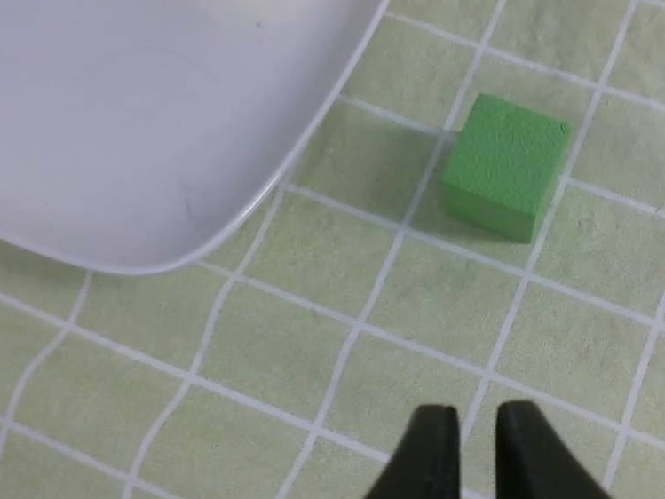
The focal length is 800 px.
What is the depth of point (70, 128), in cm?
30.8
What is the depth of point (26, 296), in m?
0.29
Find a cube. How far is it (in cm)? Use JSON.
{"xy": [508, 155], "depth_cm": 26.4}
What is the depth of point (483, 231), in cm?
29.4
